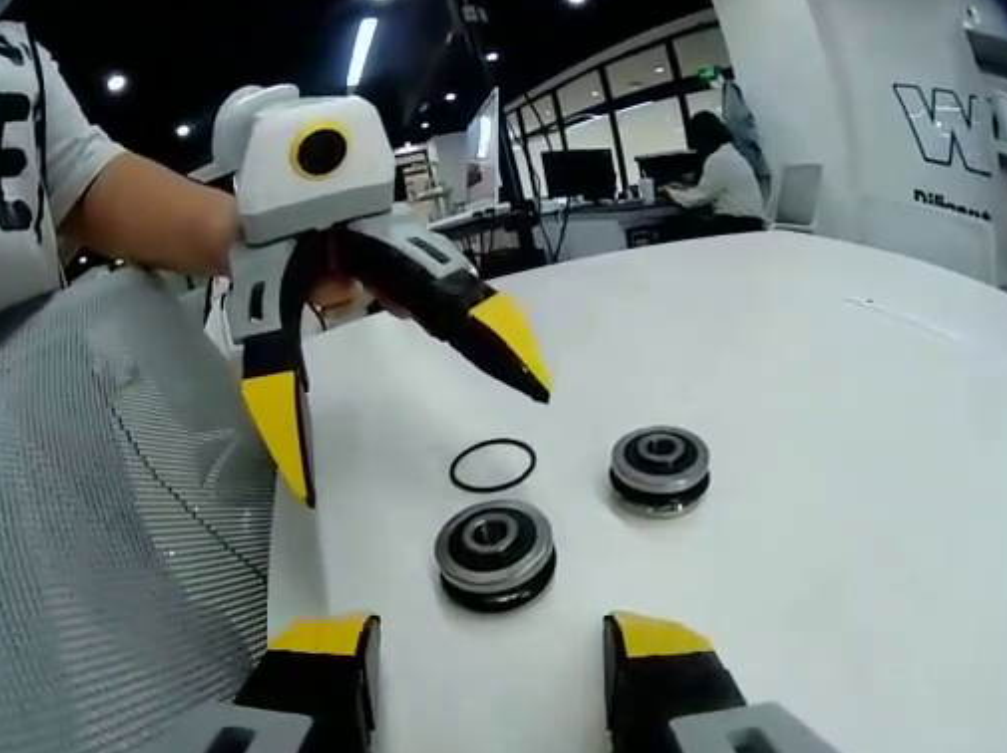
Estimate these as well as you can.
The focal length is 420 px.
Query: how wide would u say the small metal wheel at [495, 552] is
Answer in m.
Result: 0.040
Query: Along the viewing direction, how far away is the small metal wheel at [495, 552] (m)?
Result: 0.136
